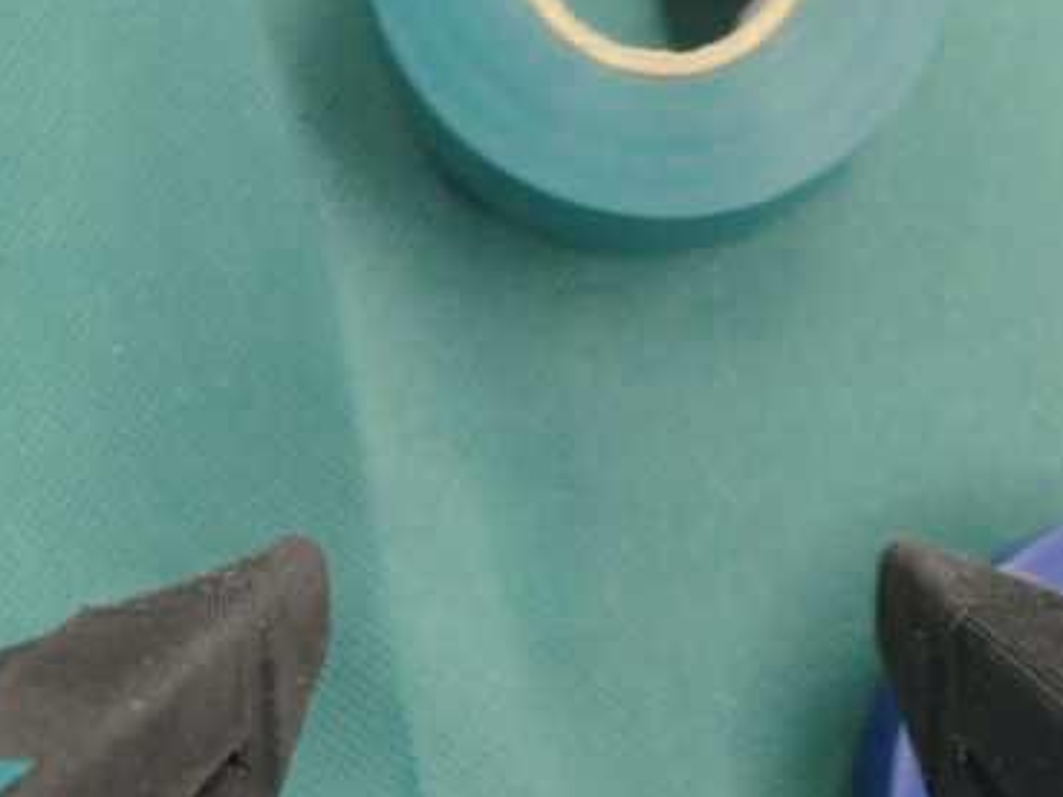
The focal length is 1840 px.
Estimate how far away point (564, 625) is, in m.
0.225
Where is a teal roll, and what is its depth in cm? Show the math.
Position in the image: (605, 142)
Opposite edges: (388, 40), (934, 40)
Apparent size = 934 − 388 = 546 px
Physical size ≈ 6.5 cm
Depth = focal length × physical size ÷ apparent size = 1840 × 6.5 ÷ 546 = 21.9 cm
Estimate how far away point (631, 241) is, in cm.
22.5
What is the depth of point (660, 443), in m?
0.229
